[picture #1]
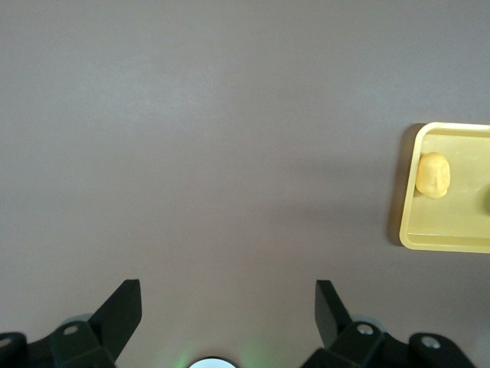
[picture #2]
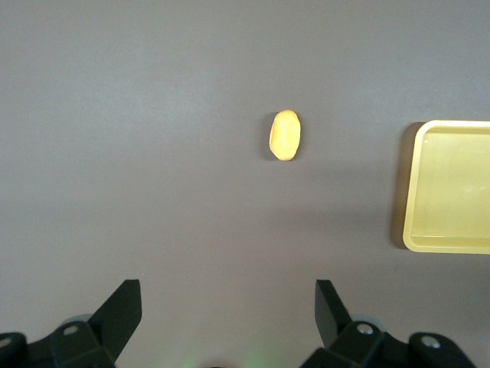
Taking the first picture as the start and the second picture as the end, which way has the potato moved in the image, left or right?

Left.

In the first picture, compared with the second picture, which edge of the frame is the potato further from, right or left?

Left.

